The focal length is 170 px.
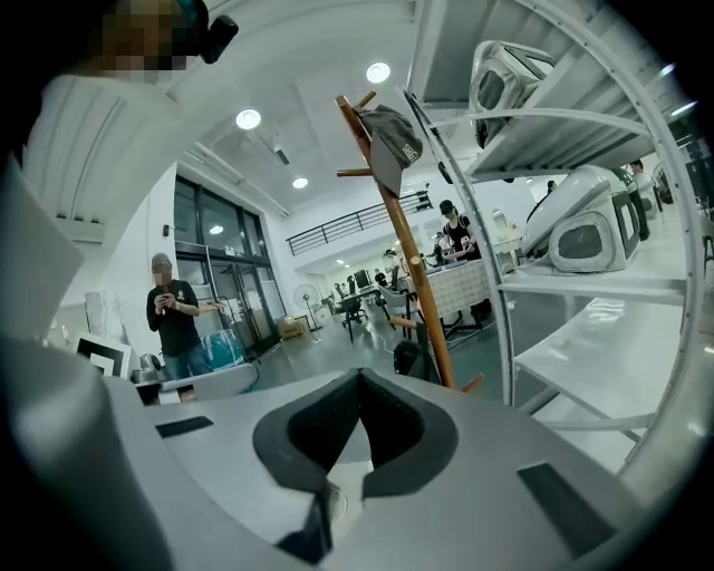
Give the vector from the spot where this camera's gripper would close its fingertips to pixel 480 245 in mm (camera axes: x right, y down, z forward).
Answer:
(447, -197, 419)

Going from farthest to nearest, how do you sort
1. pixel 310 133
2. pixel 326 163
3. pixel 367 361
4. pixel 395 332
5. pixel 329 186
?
pixel 329 186 > pixel 326 163 > pixel 310 133 > pixel 395 332 > pixel 367 361

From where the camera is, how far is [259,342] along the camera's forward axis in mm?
3599

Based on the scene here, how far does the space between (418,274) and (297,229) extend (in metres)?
6.42

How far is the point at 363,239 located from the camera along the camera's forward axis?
567.3 cm

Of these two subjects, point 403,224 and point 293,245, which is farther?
point 293,245

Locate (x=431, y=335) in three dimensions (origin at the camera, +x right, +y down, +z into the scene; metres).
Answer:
(0.162, 0.112, 0.353)

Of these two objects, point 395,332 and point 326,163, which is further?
point 326,163

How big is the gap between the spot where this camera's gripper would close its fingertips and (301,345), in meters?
3.91

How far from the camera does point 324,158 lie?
4373mm

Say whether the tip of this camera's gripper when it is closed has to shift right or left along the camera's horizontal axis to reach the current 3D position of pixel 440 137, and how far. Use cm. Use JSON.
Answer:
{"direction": "right", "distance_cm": 33.1}

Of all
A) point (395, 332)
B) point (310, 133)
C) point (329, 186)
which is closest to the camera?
point (395, 332)

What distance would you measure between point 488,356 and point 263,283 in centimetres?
522.0

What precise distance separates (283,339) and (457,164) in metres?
5.02

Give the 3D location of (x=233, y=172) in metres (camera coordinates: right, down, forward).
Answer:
(-3.278, -2.964, 3.285)

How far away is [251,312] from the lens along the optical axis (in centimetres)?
373.8

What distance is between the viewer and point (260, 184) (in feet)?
14.23

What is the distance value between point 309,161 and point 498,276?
5639mm

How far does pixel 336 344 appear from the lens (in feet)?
9.72

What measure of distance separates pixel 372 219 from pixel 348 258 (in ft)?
5.52

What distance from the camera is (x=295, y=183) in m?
4.85

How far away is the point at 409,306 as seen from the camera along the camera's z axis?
1.73 m

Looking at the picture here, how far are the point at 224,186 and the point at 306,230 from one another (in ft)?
9.93

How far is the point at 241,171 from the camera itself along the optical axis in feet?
11.68

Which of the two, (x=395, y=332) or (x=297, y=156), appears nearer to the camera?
(x=395, y=332)

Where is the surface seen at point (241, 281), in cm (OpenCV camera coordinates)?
(-296.9, -9.9, 373.6)

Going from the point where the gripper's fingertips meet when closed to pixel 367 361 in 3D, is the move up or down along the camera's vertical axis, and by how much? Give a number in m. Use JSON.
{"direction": "down", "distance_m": 0.868}
